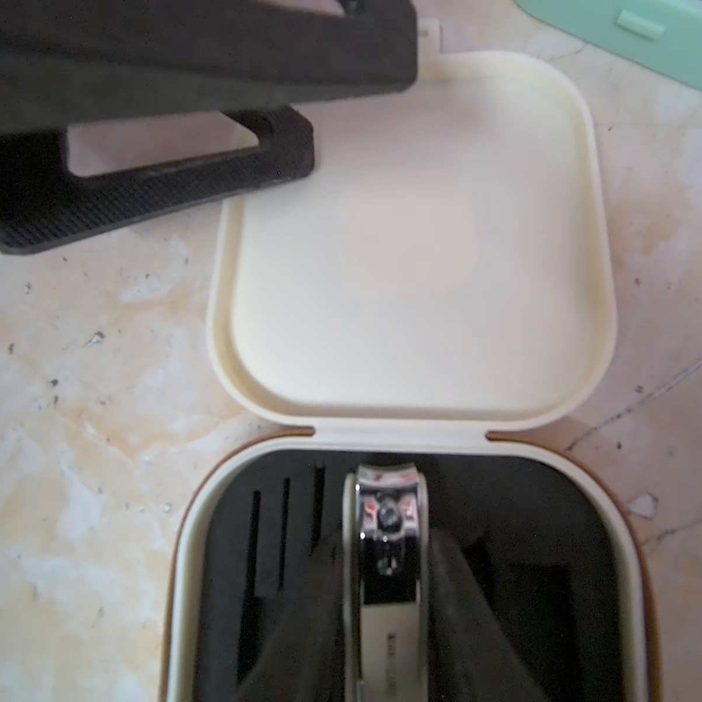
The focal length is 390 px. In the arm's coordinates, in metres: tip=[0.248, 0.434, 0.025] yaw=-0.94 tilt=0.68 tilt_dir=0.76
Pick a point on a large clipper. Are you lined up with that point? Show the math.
Large clipper: pixel (385, 565)
Spot straight below the gripper: (379, 572)
Gap right in the picture ≈ 0.002 m
Gap up in the picture ≈ 0.002 m
Picture right, in the arm's axes = (cos(yaw), sin(yaw)) = (cos(-0.94), sin(-0.94)) = (0.590, -0.808)
Picture up, in the arm's axes = (-sin(yaw), cos(yaw)) = (0.808, 0.590)
Move = gap right × picture right + gap up × picture up = 0.002 × (0.590, -0.808) + 0.002 × (0.808, 0.590) = (0.003, 0.000) m
Goal = tip + move = (0.248, 0.434) + (0.003, 0.000) = (0.251, 0.434) m
Length of the move = √(0.003² + 0.000²) = 0.003 m
Lined up (within 0.02 m)? 0.003 < 0.02, so yes
